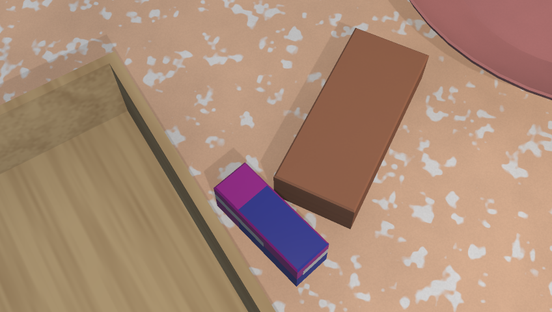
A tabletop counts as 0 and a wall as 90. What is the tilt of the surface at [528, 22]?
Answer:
0 degrees
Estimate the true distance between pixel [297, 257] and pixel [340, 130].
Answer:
2.4 inches
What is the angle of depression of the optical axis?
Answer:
62 degrees
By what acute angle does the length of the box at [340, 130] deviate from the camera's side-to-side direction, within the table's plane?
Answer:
64 degrees
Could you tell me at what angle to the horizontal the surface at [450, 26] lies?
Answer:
29 degrees
